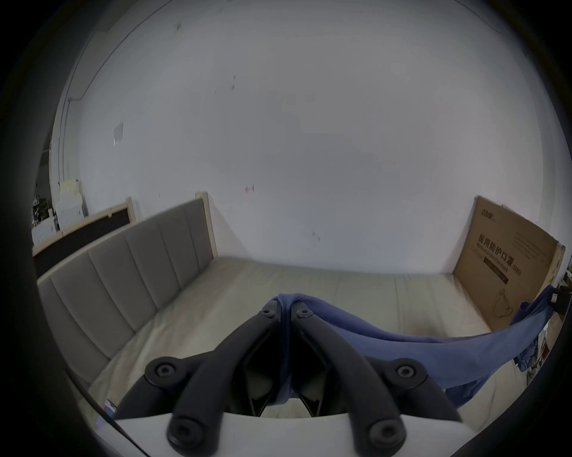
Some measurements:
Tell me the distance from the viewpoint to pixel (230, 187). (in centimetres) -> 81.5
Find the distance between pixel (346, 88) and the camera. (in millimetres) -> 530
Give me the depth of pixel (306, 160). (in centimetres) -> 69.5
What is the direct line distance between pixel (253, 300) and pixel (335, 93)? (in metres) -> 0.936
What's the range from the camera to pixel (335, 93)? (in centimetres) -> 55.1
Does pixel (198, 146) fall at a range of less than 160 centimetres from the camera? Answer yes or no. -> yes
